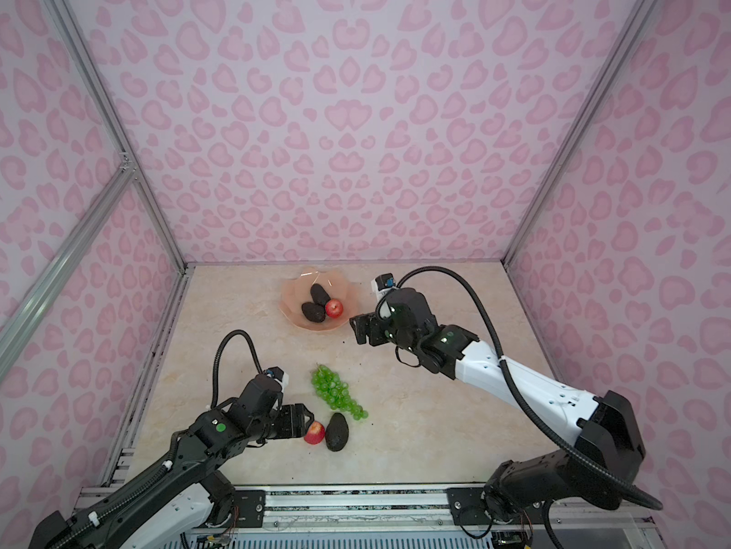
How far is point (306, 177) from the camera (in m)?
1.021
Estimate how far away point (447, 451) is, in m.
0.831
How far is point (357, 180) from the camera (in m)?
1.031
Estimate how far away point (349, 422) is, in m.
0.868
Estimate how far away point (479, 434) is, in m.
0.850
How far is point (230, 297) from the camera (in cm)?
114.6
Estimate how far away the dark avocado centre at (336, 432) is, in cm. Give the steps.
Real size ≈ 9.4 cm
Opposite edges: (336, 411), (336, 452)
Size in pixels = 452 − 411 = 41 px
Focal length ≈ 340 px
Distance = focal length × real size ÷ size in pixels = 340 × 9.4 ÷ 41 = 78.0 cm
